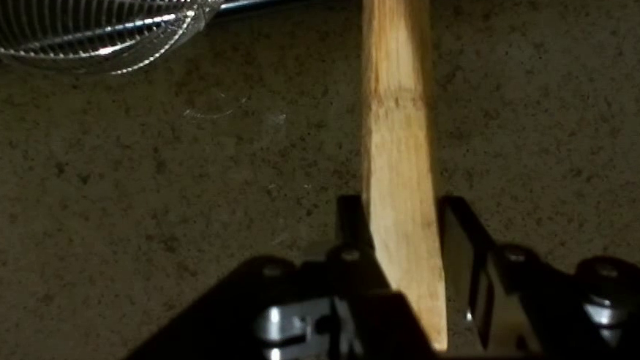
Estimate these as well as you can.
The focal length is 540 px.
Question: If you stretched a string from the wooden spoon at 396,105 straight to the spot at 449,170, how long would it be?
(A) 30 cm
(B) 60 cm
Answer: A

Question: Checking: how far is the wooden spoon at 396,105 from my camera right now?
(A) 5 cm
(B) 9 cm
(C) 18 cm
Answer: C

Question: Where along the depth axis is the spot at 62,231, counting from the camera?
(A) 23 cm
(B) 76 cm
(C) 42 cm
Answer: C

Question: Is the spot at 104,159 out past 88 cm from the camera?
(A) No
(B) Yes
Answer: A

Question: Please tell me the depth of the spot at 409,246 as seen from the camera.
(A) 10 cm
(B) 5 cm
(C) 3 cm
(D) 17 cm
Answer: D

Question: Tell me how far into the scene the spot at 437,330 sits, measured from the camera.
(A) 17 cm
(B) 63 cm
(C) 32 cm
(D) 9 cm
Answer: A

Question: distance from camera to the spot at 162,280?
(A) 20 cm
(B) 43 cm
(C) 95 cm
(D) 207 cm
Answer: B

